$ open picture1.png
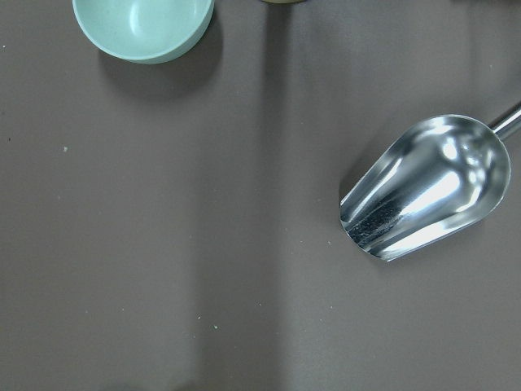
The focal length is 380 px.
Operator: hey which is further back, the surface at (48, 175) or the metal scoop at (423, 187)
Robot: I think the surface at (48, 175).
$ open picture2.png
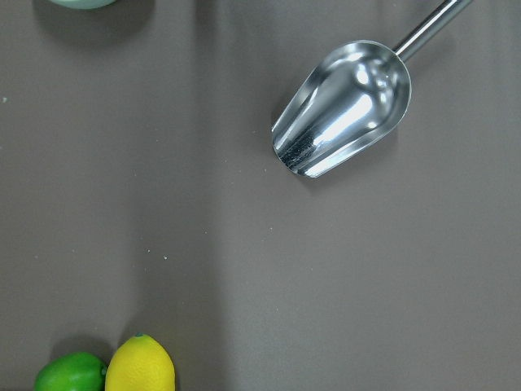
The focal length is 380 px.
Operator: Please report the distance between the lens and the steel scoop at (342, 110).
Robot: About 37.8 centimeters from the camera.
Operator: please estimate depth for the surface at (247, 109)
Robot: About 40.4 centimeters from the camera.
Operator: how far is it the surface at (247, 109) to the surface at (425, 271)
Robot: ~25.6 centimeters
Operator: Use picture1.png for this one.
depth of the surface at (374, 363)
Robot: Somewhere near 36.0 centimeters.
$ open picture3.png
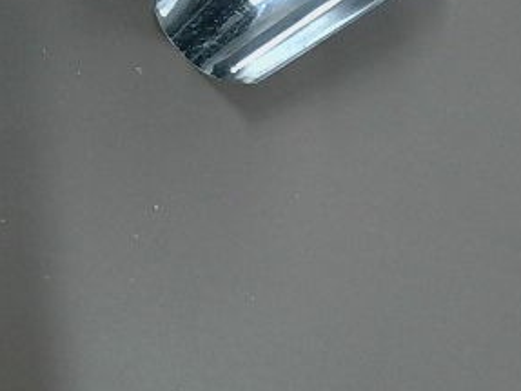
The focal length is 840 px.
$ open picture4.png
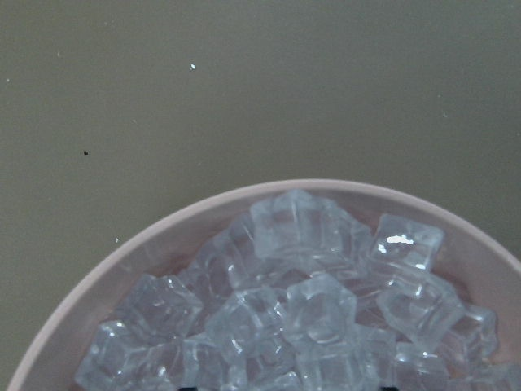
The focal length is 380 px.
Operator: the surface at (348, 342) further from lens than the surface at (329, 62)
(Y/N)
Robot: N
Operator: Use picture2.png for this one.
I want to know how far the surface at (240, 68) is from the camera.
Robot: Around 40.4 centimeters.
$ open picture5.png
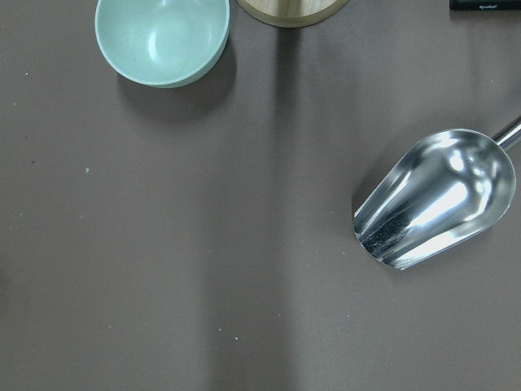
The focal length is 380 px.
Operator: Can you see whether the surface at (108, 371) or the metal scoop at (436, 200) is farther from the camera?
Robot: The more distant is the surface at (108, 371).
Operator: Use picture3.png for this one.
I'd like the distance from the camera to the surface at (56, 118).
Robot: Approximately 37.5 centimeters.
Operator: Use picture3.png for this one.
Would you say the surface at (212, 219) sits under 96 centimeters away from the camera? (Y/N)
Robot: Y
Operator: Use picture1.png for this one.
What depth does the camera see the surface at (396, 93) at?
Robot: Roughly 36.2 centimeters from the viewpoint.
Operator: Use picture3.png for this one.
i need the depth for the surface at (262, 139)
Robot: Around 38.3 centimeters.
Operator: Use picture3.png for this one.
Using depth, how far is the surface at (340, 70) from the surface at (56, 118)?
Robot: 13.0 centimeters or so.
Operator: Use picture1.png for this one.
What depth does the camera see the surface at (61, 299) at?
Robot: Somewhere near 40.2 centimeters.
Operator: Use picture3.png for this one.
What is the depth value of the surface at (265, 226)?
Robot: Estimated at 38.5 centimeters.
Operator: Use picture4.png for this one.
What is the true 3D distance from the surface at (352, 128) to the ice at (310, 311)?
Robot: 12.6 centimeters or so.
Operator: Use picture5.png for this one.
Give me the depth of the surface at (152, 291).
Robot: The depth is 40.6 centimeters.
